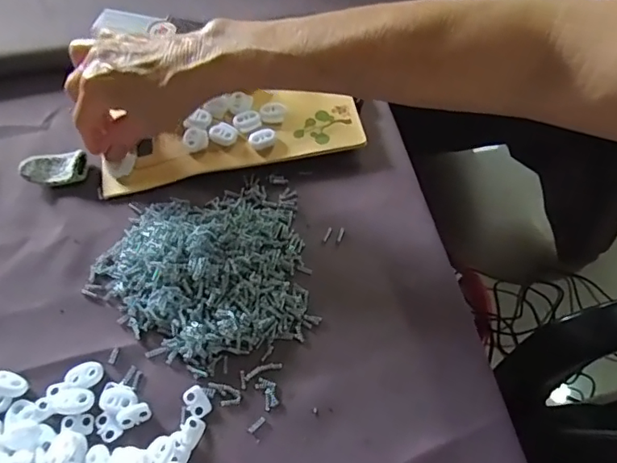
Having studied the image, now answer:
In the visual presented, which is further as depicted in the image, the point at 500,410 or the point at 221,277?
the point at 221,277

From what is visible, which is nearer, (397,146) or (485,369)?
(485,369)

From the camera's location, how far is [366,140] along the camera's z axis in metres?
0.43

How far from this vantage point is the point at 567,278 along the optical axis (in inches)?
36.58

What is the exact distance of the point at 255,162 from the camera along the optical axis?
0.42 metres

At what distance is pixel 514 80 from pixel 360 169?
0.16 meters

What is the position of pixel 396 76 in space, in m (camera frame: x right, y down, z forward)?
(0.055, -0.095, 0.320)

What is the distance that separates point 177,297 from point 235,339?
0.05 meters

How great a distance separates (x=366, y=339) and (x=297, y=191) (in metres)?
0.13

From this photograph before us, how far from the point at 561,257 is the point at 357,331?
0.72m

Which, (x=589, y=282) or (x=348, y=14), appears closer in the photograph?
(x=348, y=14)

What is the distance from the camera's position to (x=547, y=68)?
0.27 m

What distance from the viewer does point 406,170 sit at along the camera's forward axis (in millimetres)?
422

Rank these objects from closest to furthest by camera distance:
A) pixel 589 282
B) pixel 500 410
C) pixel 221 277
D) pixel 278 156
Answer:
1. pixel 500 410
2. pixel 221 277
3. pixel 278 156
4. pixel 589 282

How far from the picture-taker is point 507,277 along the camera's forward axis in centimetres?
92.9

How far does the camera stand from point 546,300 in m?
0.90

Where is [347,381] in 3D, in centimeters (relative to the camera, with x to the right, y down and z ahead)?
(2.6, 9.5, 34.1)

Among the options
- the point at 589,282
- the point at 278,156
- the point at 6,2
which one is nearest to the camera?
the point at 278,156

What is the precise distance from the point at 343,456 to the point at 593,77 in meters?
0.25

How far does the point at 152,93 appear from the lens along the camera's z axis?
0.37 meters

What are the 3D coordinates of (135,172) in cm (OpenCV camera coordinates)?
(-13.4, -4.7, 43.4)

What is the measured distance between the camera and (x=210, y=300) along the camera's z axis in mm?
359

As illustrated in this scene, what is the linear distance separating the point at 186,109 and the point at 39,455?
231 mm
